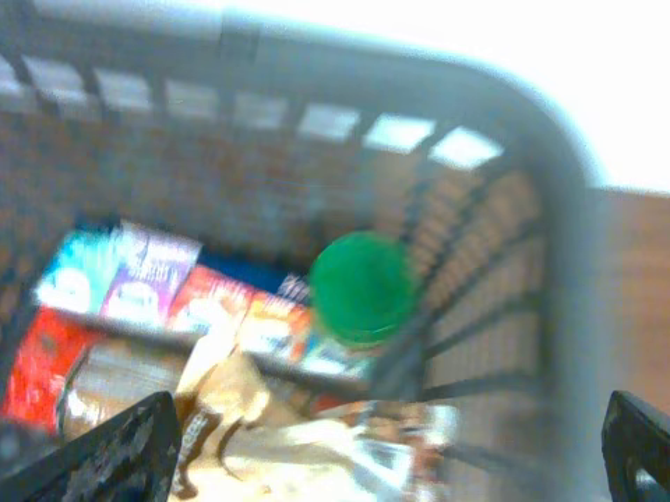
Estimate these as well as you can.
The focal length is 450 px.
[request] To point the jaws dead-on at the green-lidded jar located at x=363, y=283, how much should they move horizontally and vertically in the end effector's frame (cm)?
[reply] Move 2.3 cm left and 7.7 cm down.
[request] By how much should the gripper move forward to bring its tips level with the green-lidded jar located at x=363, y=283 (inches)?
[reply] About 7.8 in.
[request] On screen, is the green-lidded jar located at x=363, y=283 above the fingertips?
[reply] Yes.
